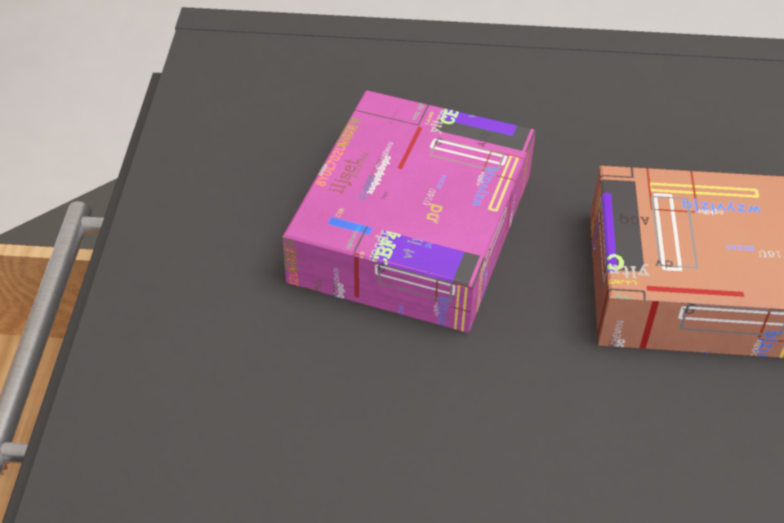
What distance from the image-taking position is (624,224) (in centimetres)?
41.3

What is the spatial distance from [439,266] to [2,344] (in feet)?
1.246

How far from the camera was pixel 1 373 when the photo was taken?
66.7 cm

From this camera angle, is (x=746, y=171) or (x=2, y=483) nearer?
(x=746, y=171)

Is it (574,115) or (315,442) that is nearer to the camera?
(315,442)

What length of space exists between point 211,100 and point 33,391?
0.251 meters

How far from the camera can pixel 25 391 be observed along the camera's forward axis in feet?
1.537

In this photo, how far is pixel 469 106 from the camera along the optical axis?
0.499 m

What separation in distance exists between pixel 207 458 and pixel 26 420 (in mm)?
307

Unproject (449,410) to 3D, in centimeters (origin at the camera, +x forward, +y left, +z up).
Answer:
(39.0, -2.0, -5.1)

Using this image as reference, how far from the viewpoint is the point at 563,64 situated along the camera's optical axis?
52.0 centimetres

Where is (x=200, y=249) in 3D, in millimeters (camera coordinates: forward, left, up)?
(439, 74, 5)

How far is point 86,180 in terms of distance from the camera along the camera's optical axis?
197.7 centimetres

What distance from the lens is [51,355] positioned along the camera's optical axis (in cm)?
67.7

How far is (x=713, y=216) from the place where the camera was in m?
0.416

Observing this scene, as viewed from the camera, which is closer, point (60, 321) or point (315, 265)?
point (315, 265)

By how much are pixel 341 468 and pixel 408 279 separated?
0.071m
